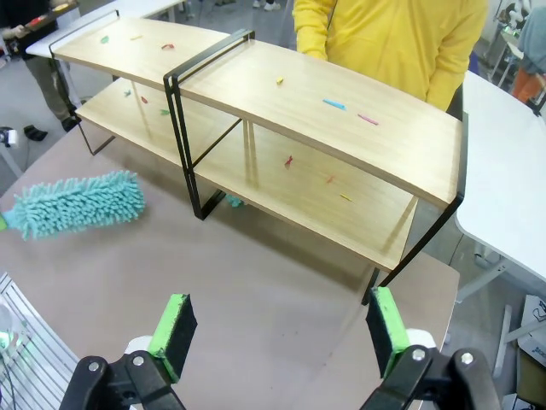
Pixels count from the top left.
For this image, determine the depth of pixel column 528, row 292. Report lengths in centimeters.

146.8 centimeters

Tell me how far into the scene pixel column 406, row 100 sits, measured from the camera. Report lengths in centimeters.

42.9 centimeters

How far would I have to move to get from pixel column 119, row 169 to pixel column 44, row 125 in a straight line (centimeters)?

192.1 centimeters

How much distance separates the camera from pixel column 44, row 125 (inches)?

75.3 inches

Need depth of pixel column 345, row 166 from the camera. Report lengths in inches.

22.8 inches

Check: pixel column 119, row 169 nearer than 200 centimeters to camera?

yep

